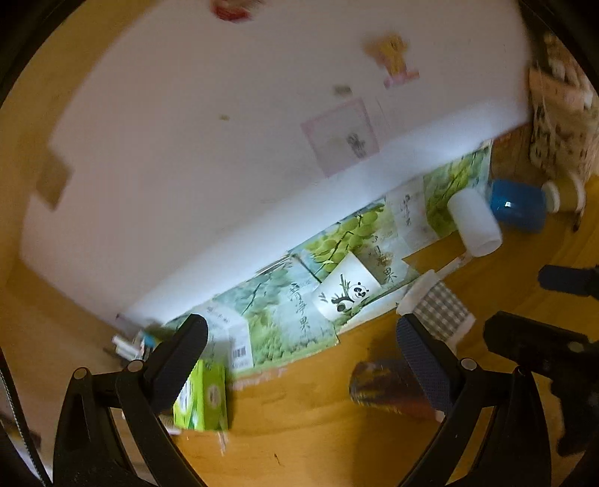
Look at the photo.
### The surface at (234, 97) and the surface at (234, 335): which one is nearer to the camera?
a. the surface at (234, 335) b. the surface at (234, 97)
b

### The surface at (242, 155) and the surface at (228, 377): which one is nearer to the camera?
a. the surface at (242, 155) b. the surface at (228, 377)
a

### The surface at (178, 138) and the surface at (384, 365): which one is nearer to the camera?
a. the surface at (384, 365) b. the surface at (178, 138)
b

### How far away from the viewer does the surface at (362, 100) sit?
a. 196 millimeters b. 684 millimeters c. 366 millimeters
a

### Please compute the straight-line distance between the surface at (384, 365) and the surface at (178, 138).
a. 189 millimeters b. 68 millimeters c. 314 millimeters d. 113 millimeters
c

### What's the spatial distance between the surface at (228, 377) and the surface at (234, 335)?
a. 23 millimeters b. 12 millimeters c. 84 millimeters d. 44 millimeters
c

